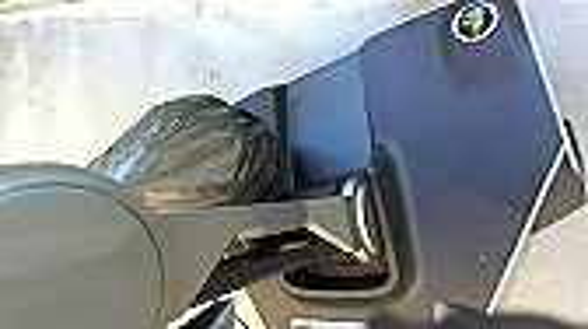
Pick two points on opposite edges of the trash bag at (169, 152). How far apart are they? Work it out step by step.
Physical size ≈ 25.5 cm
Opposite edges: (106, 152), (274, 152)
Apparent size = 274 - 106 = 168 px
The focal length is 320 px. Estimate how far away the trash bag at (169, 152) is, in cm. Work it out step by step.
Depth = focal length · physical size / apparent size = 320 · 25.5 / 168 = 48.6 cm
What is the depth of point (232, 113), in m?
0.500
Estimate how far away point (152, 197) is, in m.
0.444
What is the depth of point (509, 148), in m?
0.402
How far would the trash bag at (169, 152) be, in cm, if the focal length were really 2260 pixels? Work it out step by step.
Depth = focal length · physical size / apparent size = 2260 · 25.5 / 168 = 343.0 cm
